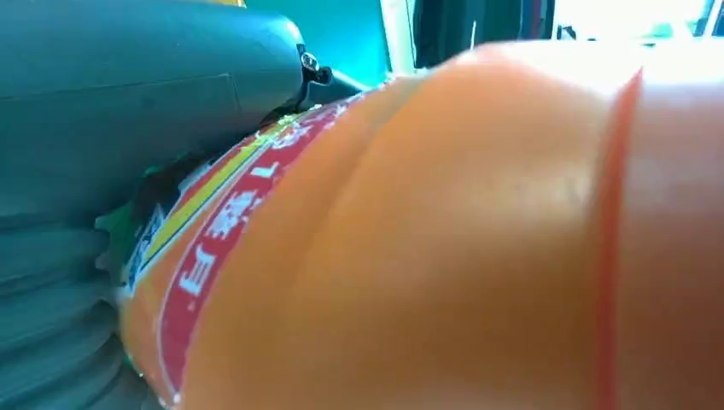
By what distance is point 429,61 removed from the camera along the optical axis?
76.2 centimetres
